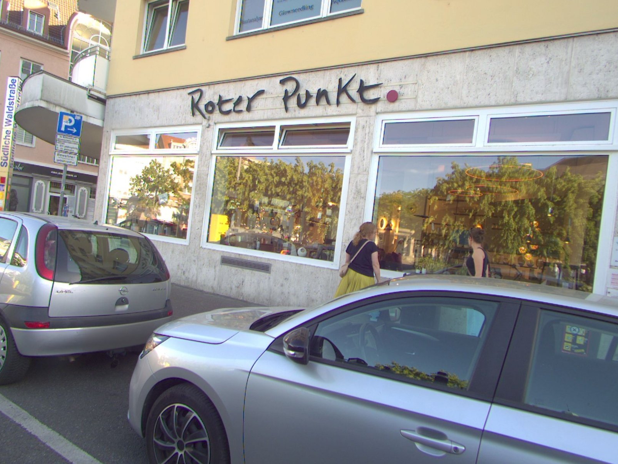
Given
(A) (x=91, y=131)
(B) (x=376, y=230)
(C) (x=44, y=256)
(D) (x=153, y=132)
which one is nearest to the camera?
(C) (x=44, y=256)

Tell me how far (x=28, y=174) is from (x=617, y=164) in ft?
91.8

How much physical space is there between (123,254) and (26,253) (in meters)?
0.80

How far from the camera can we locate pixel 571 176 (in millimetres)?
10195

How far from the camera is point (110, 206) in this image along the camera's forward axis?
32.1 ft

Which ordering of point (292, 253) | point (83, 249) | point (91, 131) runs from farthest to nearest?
point (91, 131), point (292, 253), point (83, 249)

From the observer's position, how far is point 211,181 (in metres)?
8.17

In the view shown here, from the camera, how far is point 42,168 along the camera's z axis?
23343 millimetres

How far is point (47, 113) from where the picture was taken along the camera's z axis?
934cm

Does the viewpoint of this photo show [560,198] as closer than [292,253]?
No

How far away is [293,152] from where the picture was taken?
23.6ft

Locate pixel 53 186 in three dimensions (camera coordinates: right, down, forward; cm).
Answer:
(-1736, -301, 2522)

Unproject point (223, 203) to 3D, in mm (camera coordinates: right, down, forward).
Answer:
(-1936, -607, 8580)

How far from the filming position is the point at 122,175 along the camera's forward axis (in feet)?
33.5

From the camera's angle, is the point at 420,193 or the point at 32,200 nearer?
the point at 420,193

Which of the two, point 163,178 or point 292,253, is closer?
point 292,253

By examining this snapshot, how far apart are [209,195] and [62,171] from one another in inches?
836

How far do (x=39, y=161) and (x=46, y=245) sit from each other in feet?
82.8

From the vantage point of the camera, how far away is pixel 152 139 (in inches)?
360

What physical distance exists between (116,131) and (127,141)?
18.3 inches

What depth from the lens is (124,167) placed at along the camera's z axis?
1022 cm

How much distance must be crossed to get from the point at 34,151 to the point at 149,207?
1776 cm

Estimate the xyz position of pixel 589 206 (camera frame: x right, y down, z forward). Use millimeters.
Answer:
(5352, -461, 7569)
